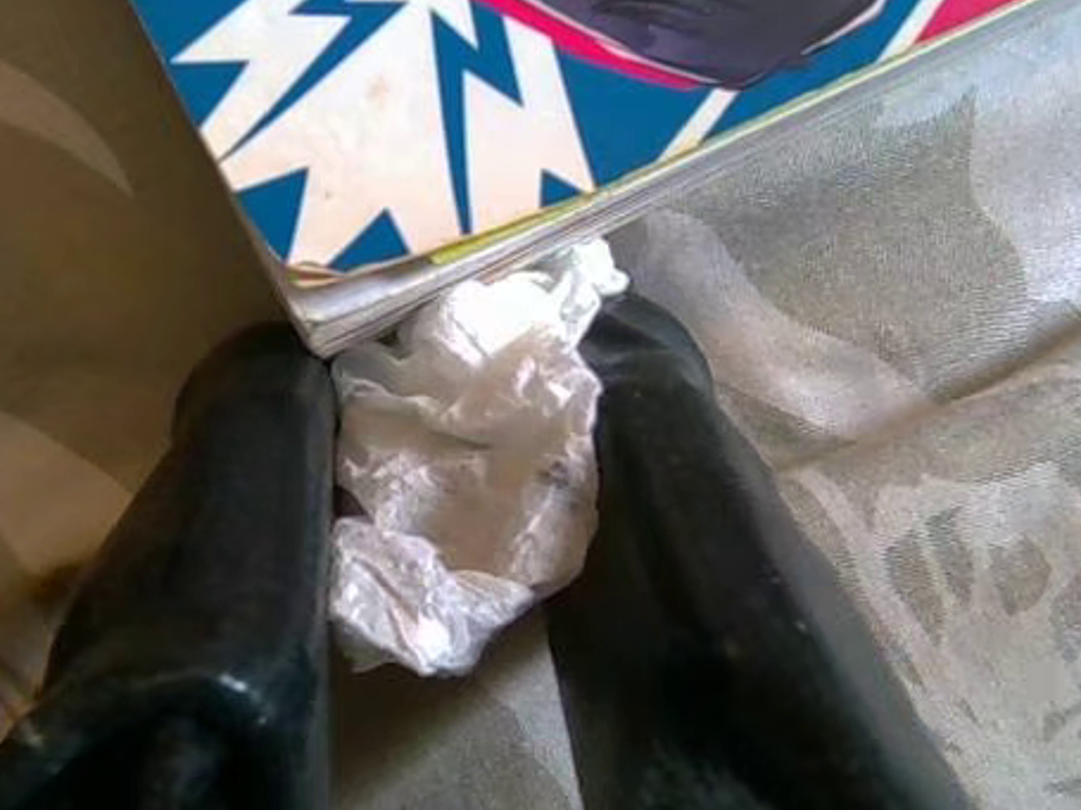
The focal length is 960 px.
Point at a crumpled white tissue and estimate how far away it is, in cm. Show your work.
Pixel: (452, 483)
Edge pixels: (474, 667), (481, 285)
Apparent size = √((481 - 474)² + (667 - 285)²) = 382 px
Physical size ≈ 3.1 cm
Depth = focal length · physical size / apparent size = 960 · 3.1 / 382 = 7.8 cm
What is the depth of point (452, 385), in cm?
7.6
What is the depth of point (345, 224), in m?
0.07
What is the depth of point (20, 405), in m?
0.10
